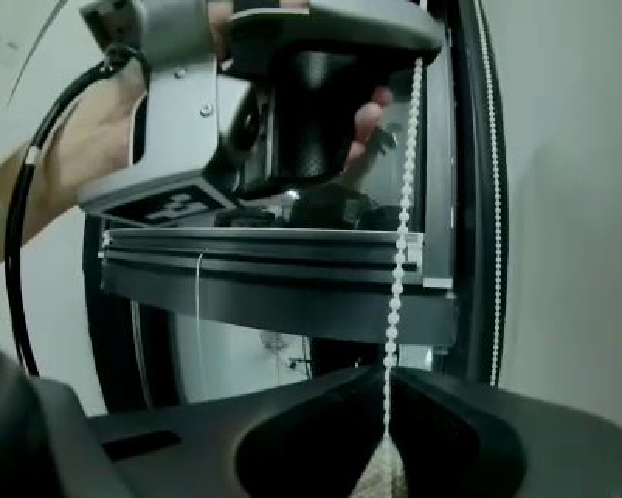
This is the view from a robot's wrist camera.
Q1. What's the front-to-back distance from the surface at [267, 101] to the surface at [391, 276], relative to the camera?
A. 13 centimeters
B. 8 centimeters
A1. A.

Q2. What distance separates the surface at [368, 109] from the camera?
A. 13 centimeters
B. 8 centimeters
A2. A.

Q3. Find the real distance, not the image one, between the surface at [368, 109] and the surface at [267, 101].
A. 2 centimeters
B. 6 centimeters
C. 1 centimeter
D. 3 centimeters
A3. B.

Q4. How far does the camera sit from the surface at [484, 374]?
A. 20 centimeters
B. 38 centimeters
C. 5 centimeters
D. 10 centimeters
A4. A.

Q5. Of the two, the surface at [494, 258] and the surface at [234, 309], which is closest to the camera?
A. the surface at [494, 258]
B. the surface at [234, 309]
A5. A.

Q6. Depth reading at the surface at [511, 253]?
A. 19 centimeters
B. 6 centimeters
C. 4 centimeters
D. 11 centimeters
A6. A.

